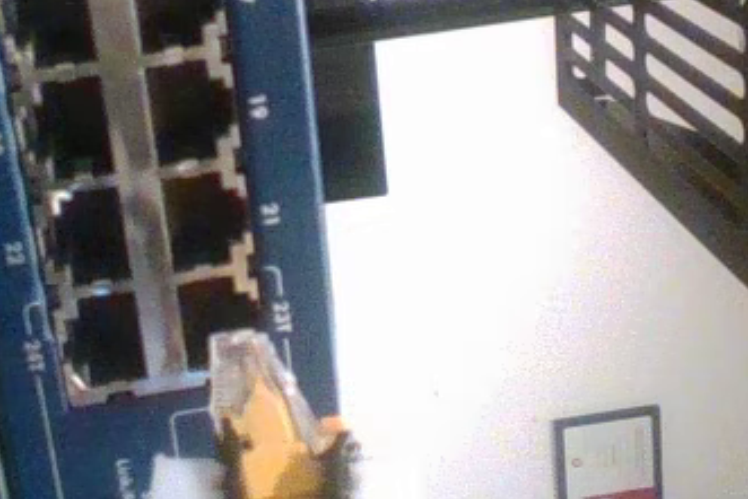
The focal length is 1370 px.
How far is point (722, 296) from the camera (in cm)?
385.2
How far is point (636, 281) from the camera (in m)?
3.809
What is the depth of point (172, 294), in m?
0.171
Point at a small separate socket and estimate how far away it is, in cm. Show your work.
Pixel: (195, 111)
Edges: (186, 62), (199, 158)
Span in the image = sqrt((199 - 186)^2 + (158 - 62)^2) = 97 px
Physical span: about 1.2 cm
Depth = focal length * physical span / span in the image = 1370 * 1.2 / 97 = 16.9 cm
